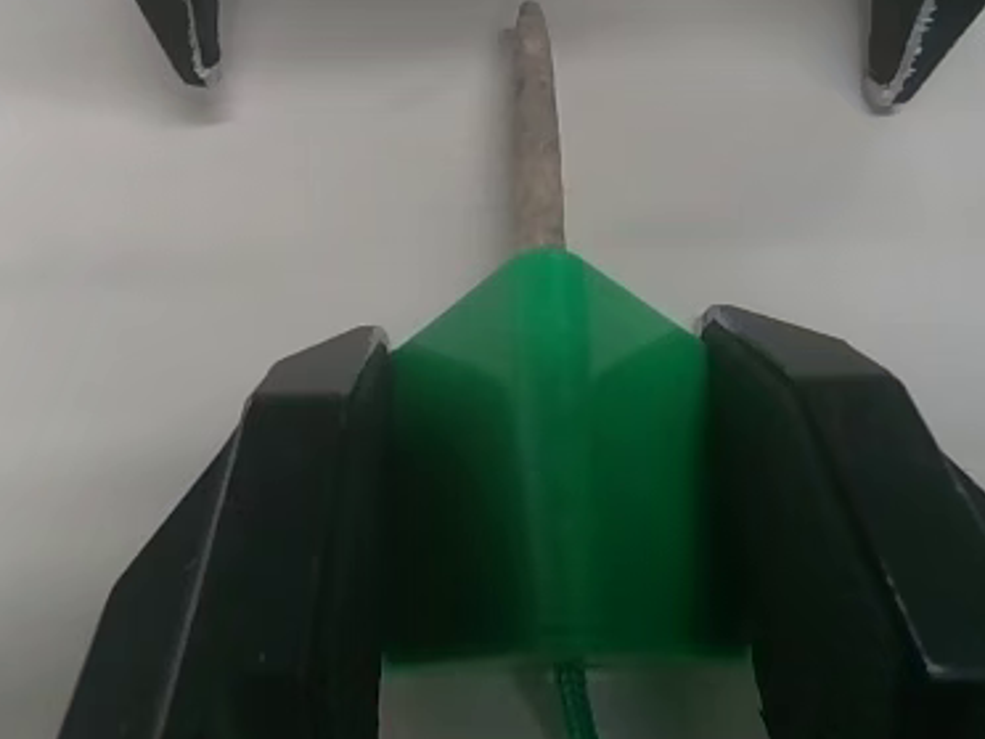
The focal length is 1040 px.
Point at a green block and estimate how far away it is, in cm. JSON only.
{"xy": [546, 446], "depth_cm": 7.6}
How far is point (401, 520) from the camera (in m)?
0.085
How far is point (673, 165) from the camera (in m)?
0.107
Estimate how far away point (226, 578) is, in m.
0.063
